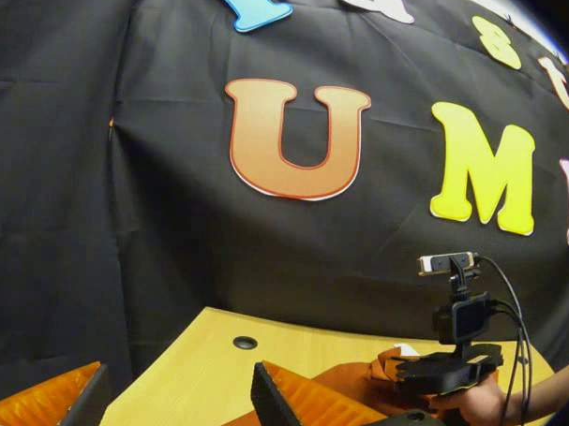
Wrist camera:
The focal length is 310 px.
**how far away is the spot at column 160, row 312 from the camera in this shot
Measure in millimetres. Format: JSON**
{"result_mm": 707}

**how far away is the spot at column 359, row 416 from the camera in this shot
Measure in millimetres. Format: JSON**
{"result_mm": 89}

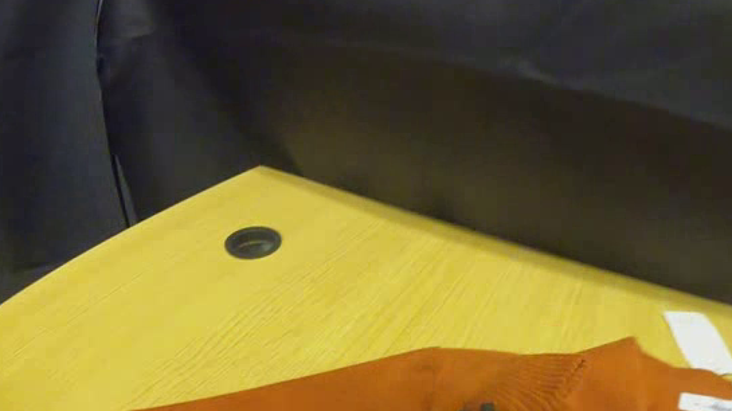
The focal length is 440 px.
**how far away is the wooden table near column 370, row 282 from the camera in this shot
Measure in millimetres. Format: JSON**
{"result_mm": 329}

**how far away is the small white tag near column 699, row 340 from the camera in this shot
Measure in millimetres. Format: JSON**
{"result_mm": 243}

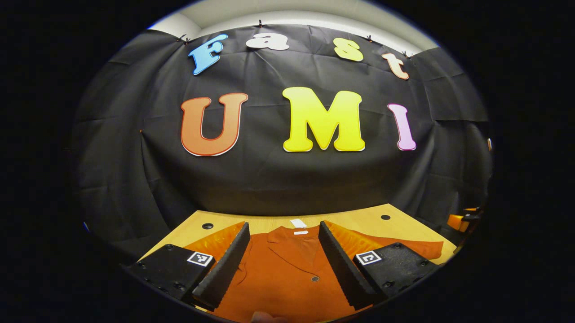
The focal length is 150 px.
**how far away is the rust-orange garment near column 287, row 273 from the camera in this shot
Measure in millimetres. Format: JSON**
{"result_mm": 283}

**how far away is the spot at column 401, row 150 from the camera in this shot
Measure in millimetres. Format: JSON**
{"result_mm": 580}

